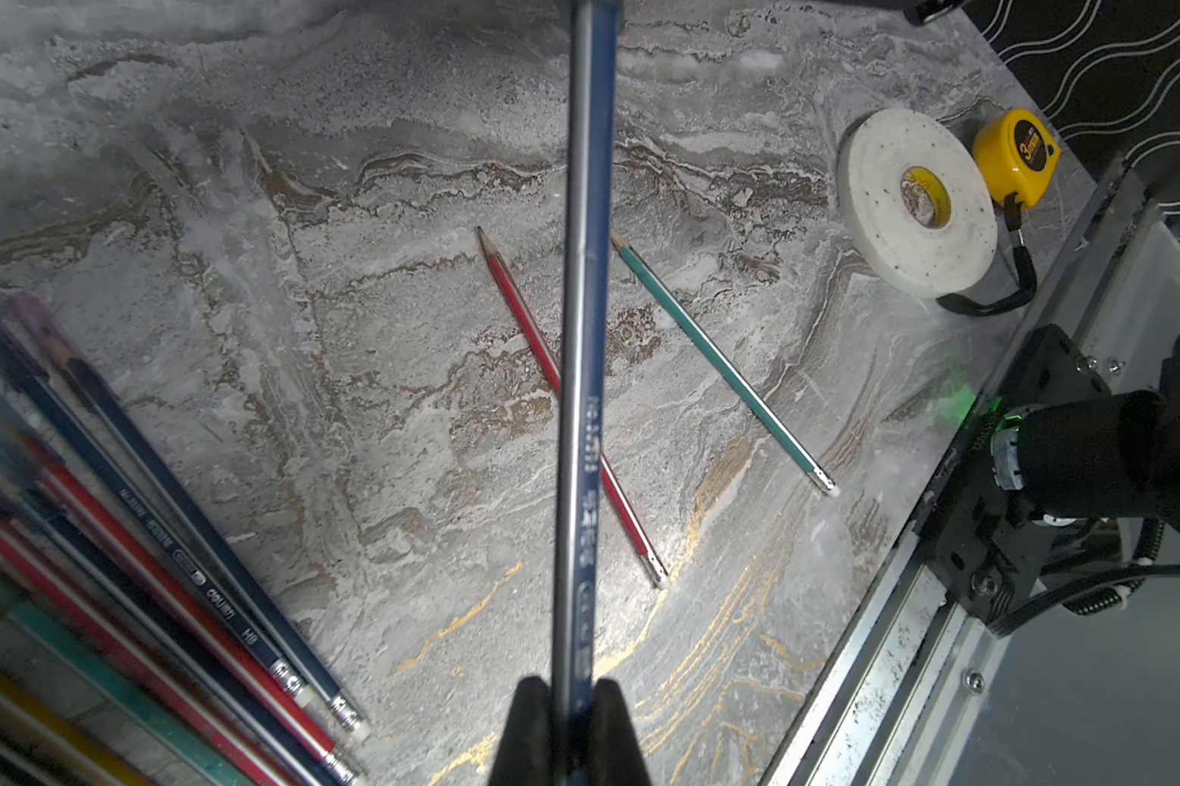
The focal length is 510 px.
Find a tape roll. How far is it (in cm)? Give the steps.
Pixel: (916, 208)
Opposite edges: (874, 114), (955, 291)
Span in pixels = √((955 − 874)² + (291 − 114)²) = 195 px
Physical span ≈ 11.9 cm
Depth = focal length × physical span ÷ span in pixels = 510 × 11.9 ÷ 195 = 31.1 cm
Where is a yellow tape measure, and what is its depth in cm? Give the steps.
Pixel: (1017, 154)
Opposite edges: (989, 123), (1043, 195)
Span in pixels = √((1043 − 989)² + (195 − 123)²) = 90 px
Physical span ≈ 5.8 cm
Depth = focal length × physical span ÷ span in pixels = 510 × 5.8 ÷ 90 = 32.9 cm
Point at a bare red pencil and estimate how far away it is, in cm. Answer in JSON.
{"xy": [544, 355], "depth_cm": 24.1}
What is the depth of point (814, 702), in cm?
25.5
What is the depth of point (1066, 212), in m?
0.38
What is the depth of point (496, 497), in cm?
22.7
